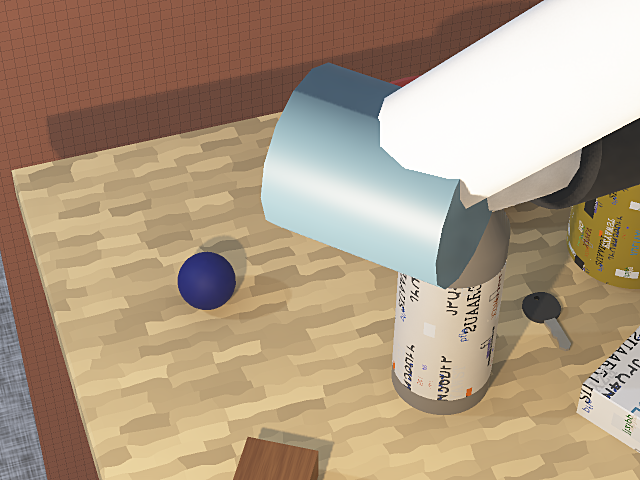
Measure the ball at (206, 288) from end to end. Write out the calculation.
Real size ≈ 3.8 cm
Opposite edges: (206, 252), (206, 309)
Apparent size = 309 − 252 = 57 px
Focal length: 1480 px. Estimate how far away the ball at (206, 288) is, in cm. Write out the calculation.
Depth = focal length × real size ÷ apparent size = 1480 × 3.8 ÷ 57 = 98.7 cm
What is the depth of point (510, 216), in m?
1.086
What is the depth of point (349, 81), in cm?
48.0
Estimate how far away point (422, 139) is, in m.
0.453
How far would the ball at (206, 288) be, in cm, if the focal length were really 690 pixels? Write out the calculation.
Depth = focal length × real size ÷ apparent size = 690 × 3.8 ÷ 57 = 46.0 cm
